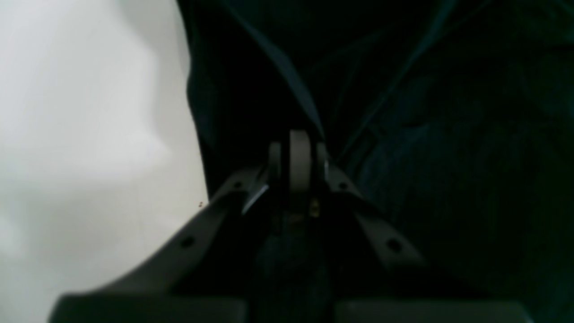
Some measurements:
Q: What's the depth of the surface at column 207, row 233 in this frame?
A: Depth: 6.6 cm.
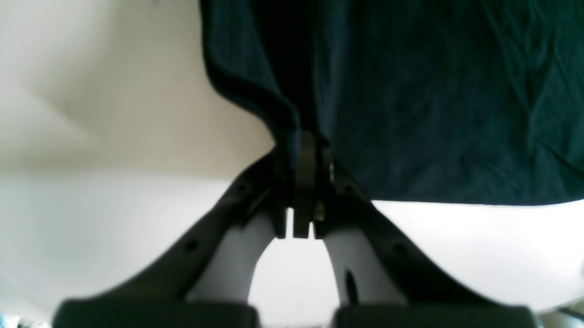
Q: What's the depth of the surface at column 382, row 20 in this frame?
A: Depth: 16.8 cm.
